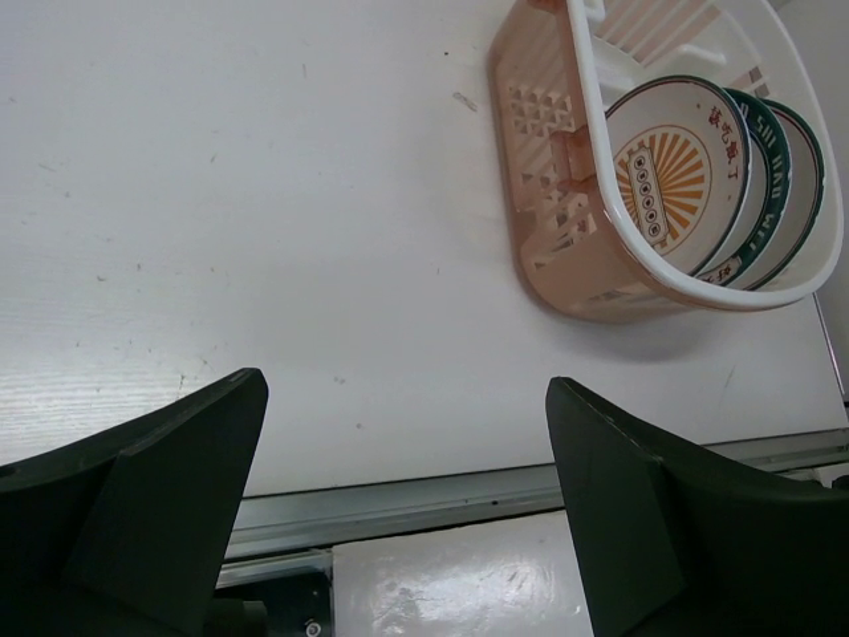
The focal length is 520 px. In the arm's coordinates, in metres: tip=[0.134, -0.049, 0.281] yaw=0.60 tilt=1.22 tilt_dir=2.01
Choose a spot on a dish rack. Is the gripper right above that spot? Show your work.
Dish rack: at (564, 56)
Going straight down, the gripper lands at: (264, 445)
Gap right in the picture ≈ 0.185 m
Gap up in the picture ≈ 0.307 m
Picture right, in the arm's axes = (cos(yaw), sin(yaw)) = (cos(0.60), sin(0.60)) = (0.825, 0.565)
Picture up, in the arm's axes = (-sin(yaw), cos(yaw)) = (-0.565, 0.825)
Move = gap right · picture right + gap up · picture up = 0.185 · (0.825, 0.565) + 0.307 · (-0.565, 0.825) = (-0.021, 0.358) m
New position = tip + move = (0.134, -0.049) + (-0.021, 0.358) = (0.113, 0.309) m
Distance to move = √((-0.021)² + 0.358²) = 0.359 m
Lined up (within 0.02 m)? 0.359 ≥ 0.02, so no
